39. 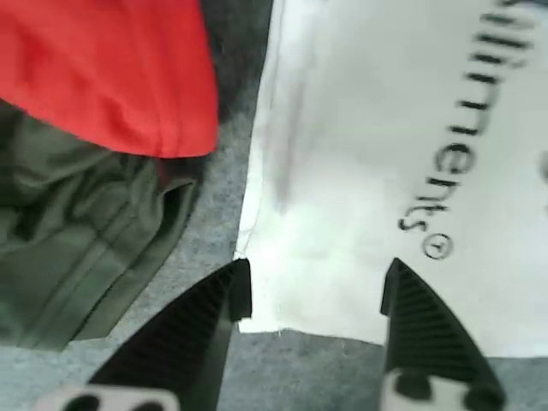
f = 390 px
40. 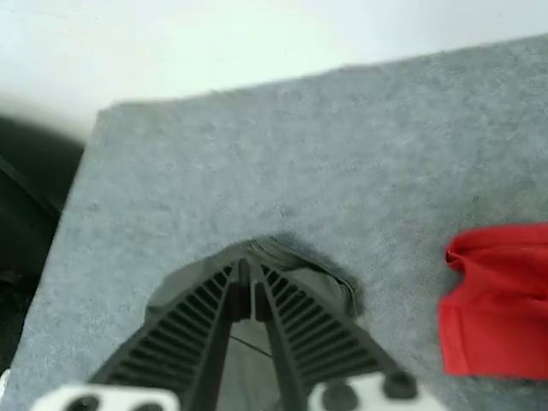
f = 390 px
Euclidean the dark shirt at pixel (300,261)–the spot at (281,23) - 26.6cm
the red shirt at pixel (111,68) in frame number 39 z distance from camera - 9.9cm
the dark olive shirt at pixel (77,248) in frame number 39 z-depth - 16.5cm
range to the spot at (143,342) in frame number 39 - 9.1cm
